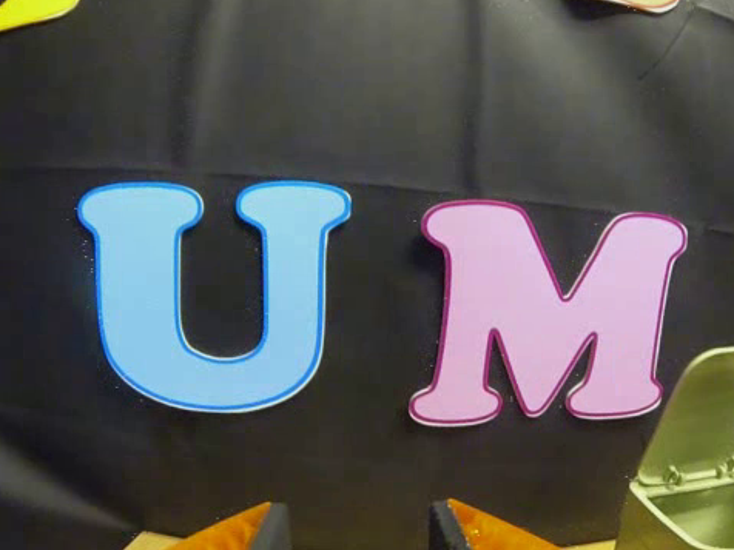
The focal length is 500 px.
Of the black cloth wall near (3, 305) and the spot at pixel (323, 549), the camera is farther from the spot at pixel (323, 549).
The picture puts the spot at pixel (178, 124) at a depth of five hundred forty millimetres.
The actual distance between the black cloth wall near (3, 305) and the spot at pixel (306, 221) is close to four hundred thirty-eight millimetres.
Between the spot at pixel (70, 267) and the spot at pixel (178, 124), the distance is two hundred forty-five millimetres.
Seen from the camera, the spot at pixel (389, 102) lies at a depth of five hundred fifty-four millimetres.
